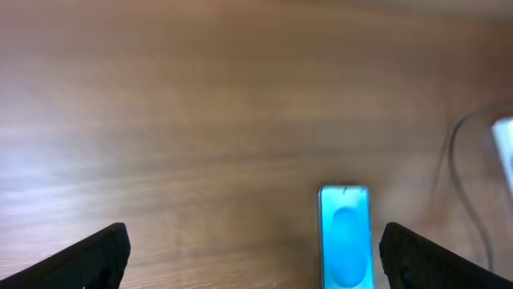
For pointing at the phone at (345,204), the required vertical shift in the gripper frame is down.
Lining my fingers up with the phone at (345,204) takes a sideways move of 0.112 metres right.
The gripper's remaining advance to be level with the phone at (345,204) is 0.192 metres.
